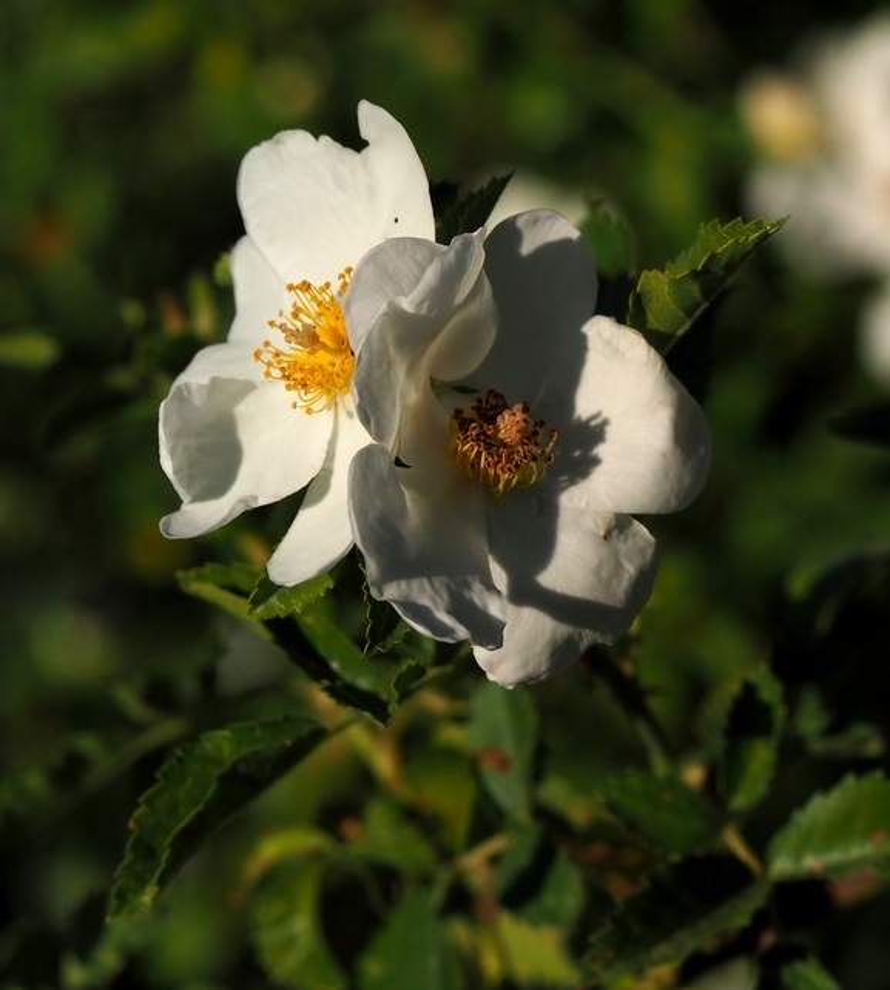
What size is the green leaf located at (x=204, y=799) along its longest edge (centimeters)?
2.8
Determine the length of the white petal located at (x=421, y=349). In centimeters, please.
2.2
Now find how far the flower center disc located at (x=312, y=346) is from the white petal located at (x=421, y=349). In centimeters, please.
2.3
